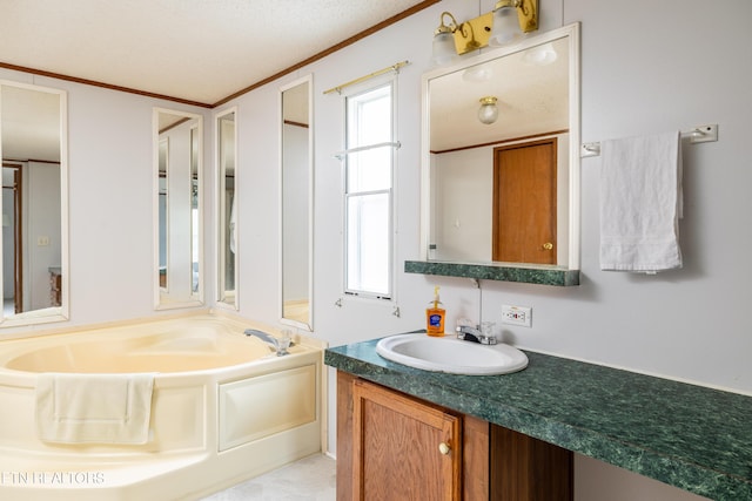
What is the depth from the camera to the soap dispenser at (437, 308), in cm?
196.3
